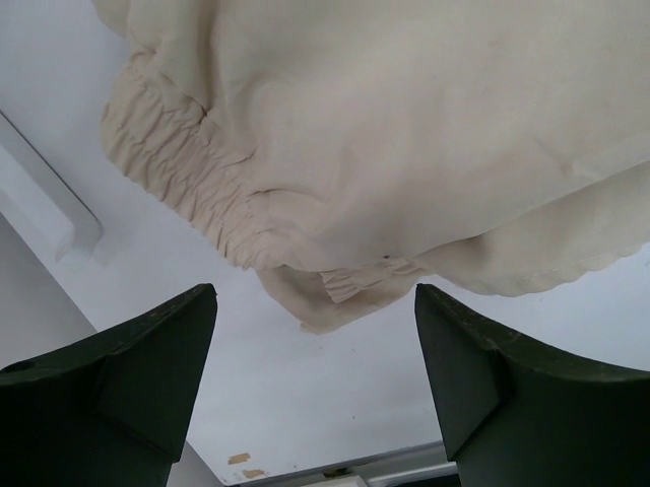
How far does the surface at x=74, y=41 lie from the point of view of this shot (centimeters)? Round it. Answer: 24cm
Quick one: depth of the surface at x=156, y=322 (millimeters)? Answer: 104mm
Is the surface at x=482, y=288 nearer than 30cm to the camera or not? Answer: yes
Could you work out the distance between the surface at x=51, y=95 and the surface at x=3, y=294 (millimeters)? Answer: 181mm
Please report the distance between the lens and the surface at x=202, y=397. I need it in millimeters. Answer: 331mm
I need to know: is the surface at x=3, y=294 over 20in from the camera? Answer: no
